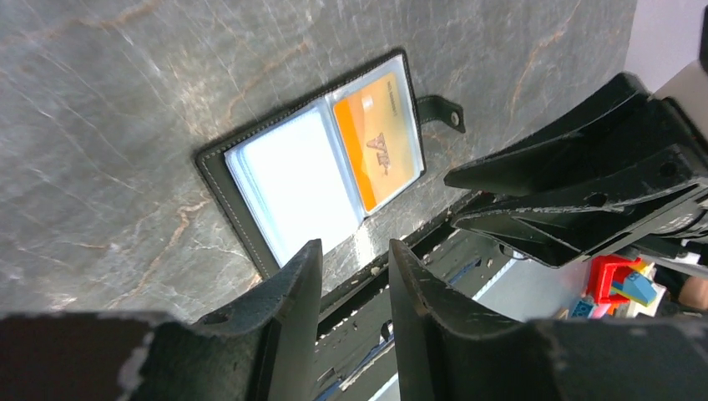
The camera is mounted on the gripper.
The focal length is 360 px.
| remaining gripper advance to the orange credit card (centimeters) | 12 |
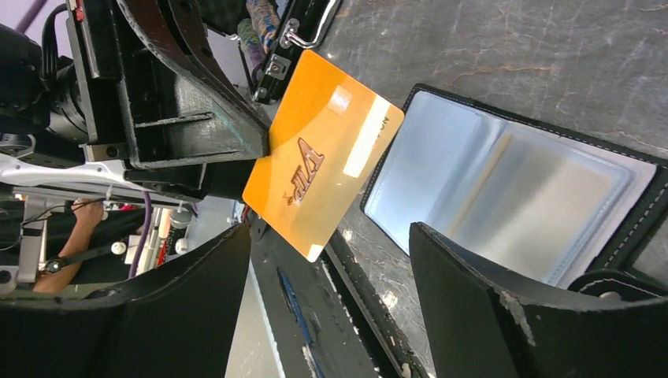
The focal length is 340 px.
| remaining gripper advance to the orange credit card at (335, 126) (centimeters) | 3 |
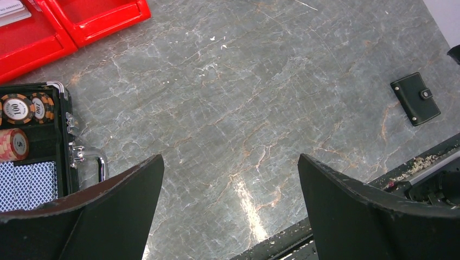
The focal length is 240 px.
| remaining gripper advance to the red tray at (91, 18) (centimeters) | 26 |
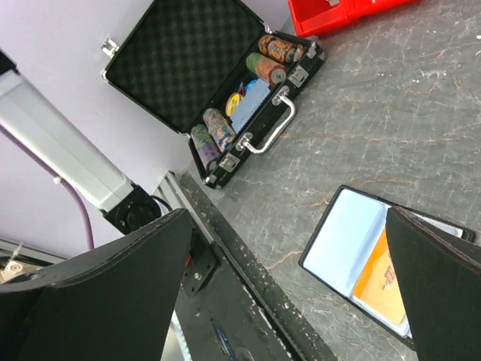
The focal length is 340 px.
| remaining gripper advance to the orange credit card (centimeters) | 3 |
